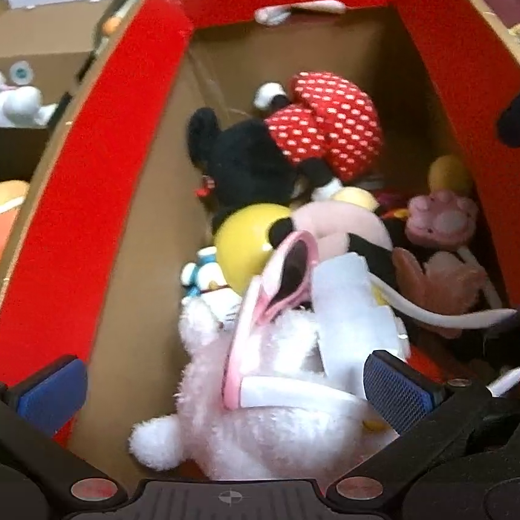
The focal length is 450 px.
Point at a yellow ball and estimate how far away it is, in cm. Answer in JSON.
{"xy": [247, 237], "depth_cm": 39.0}
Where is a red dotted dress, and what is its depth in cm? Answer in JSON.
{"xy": [323, 129], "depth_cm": 41.5}
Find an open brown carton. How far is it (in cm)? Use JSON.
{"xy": [26, 39], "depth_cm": 78.0}
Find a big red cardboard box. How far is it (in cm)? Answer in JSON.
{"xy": [112, 141], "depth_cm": 30.5}
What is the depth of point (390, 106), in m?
0.491
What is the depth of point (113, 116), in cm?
30.9
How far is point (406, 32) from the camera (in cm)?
41.1
